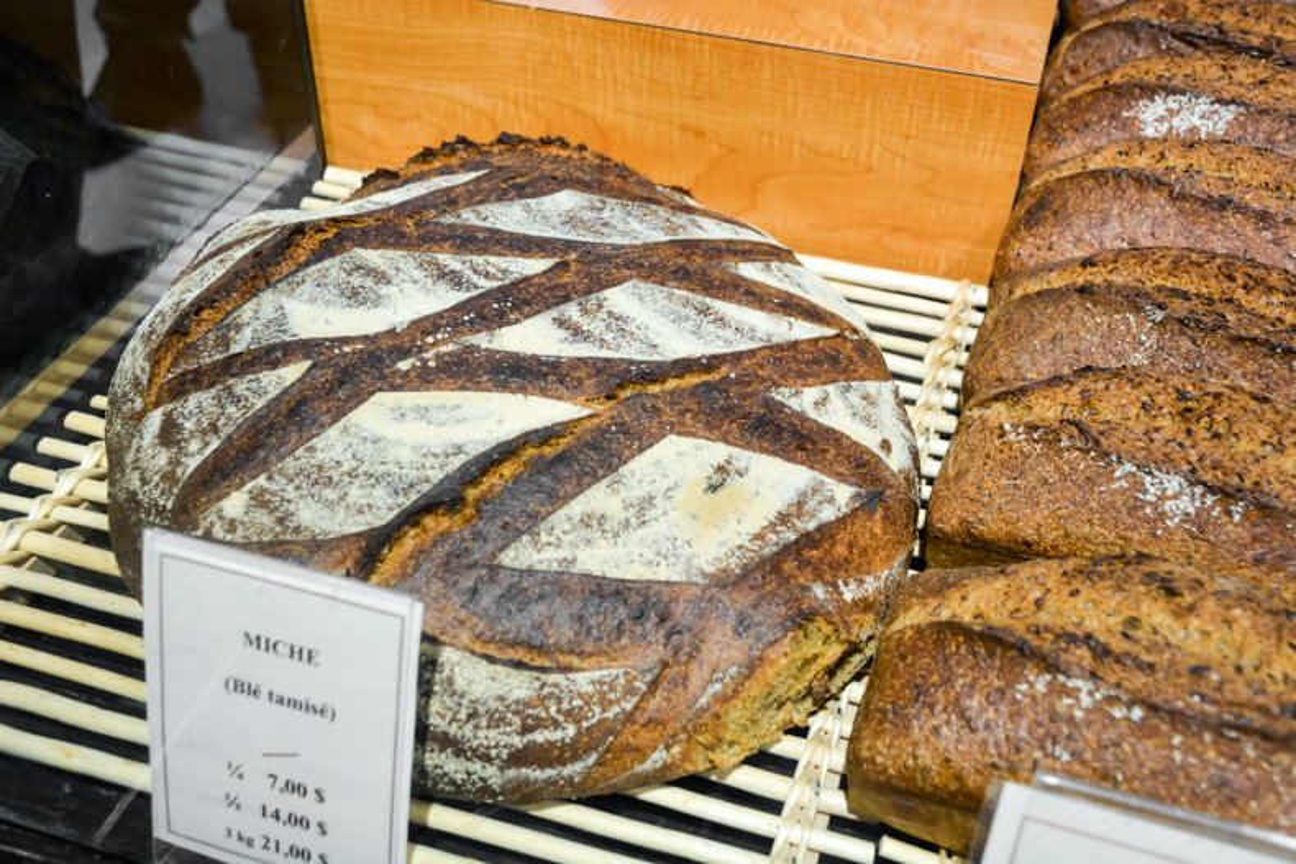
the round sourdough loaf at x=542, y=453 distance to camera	71.4 cm
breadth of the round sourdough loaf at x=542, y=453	35.0 cm
